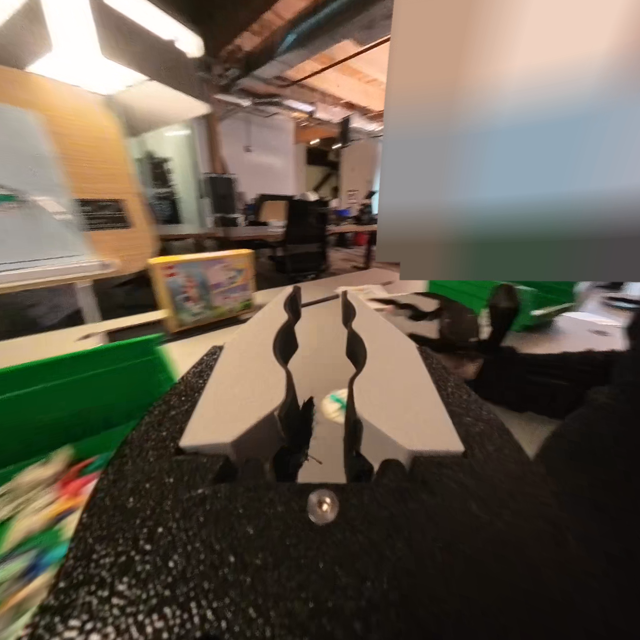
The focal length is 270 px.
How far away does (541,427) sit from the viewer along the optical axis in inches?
13.59

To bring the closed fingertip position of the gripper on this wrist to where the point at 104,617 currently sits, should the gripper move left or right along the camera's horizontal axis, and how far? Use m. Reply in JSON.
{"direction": "left", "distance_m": 0.031}

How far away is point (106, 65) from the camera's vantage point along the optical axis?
326mm

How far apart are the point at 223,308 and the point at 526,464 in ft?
1.947

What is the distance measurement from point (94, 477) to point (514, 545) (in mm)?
341

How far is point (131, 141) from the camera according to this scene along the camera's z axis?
4.873 metres

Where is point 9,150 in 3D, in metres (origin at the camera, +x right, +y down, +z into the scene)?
(-0.343, -0.187, 0.297)

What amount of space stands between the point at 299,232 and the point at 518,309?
2238 millimetres

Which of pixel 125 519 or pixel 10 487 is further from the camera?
pixel 10 487

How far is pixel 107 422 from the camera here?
30.6cm

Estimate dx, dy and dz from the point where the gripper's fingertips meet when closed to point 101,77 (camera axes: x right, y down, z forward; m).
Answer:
(-0.288, -0.305, 0.202)

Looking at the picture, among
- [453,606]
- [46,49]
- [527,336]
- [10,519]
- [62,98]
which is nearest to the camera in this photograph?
[453,606]

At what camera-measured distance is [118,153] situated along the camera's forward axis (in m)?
0.374

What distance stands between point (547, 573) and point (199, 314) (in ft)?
1.935

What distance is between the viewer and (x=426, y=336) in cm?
37.0

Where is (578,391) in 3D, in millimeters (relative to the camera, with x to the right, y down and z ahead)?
(322, 90, 335)

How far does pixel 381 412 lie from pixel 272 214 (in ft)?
9.998

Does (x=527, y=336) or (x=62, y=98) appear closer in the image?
(x=62, y=98)

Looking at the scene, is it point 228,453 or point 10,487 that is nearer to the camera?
point 228,453

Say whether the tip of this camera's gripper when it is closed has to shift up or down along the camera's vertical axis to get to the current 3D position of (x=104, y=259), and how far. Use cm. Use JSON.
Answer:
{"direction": "up", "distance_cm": 6.7}

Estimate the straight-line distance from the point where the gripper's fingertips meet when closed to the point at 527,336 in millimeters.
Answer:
631

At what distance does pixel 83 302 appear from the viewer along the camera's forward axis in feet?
1.250

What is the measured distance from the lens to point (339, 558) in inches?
1.71

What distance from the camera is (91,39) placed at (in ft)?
1.005

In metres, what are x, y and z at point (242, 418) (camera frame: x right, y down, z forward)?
(-0.020, 0.026, 0.070)

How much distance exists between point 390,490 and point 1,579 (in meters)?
0.300

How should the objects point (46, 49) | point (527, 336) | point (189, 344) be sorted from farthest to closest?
point (527, 336) > point (189, 344) > point (46, 49)
